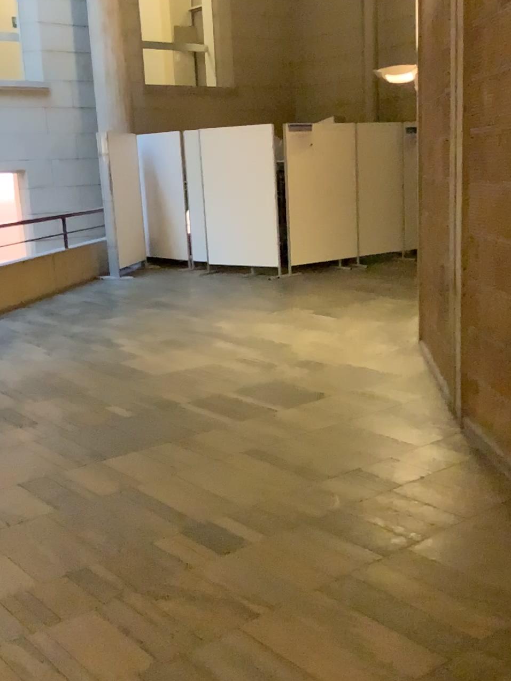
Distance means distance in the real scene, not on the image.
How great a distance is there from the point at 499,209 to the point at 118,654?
2.59 m

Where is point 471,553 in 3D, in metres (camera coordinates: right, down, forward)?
(0.81, 0.80, 3.15)

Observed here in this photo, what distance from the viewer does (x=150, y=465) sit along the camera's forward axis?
430cm

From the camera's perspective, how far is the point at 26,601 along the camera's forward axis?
3017mm

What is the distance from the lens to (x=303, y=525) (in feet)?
11.5

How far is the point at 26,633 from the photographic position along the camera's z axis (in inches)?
111

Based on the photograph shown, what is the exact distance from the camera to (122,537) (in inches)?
137

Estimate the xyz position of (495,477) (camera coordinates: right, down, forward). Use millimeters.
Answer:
(1122, 642, 3941)

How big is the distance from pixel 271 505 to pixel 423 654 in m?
1.29

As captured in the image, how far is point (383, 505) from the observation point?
3.66 meters

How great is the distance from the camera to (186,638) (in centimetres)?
272

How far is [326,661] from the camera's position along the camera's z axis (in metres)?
2.53

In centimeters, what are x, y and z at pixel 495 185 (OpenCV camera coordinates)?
(114, -74, 402)

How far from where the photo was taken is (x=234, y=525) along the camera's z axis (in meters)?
3.54
